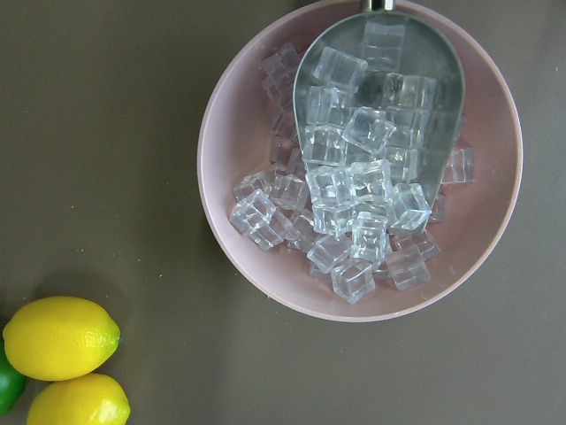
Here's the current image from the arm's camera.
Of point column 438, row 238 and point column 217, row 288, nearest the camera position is point column 438, row 238.
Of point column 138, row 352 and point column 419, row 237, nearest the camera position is point column 419, row 237.
